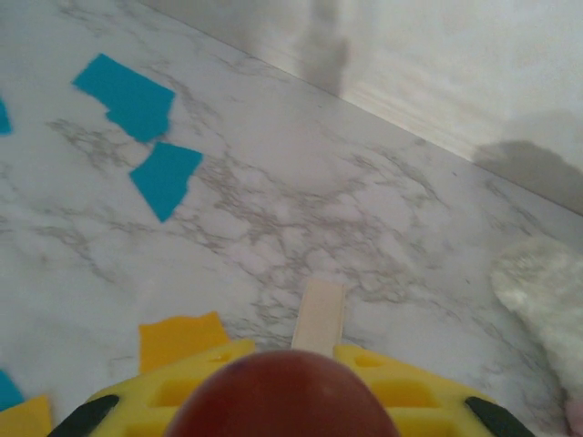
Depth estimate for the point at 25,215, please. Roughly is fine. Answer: Close to 25 centimeters.
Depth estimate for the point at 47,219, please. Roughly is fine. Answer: Close to 25 centimeters.
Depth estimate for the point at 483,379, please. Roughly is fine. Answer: Close to 28 centimeters.
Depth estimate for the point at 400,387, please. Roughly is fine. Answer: Close to 7 centimeters.
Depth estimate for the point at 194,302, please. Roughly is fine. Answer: Close to 25 centimeters.
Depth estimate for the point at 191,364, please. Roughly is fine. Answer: Close to 8 centimeters.
